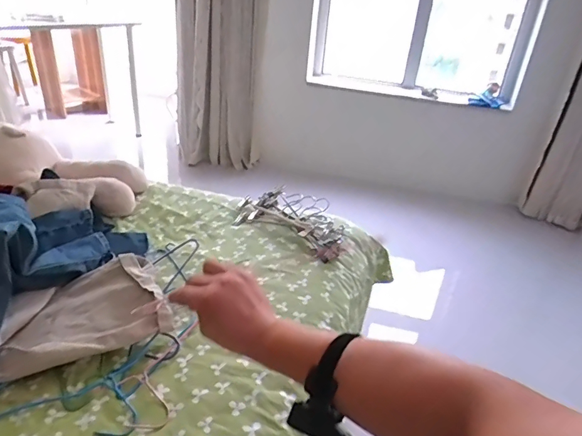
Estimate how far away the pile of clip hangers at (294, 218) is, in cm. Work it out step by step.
Edges: (238, 205), (343, 249)
Real size ≈ 29.4 cm
Size in pixels = √((343 - 238)² + (249 - 205)²) = 114 px
Focal length ≈ 450 px
Depth = focal length · real size / size in pixels = 450 · 29.4 / 114 = 116.1 cm
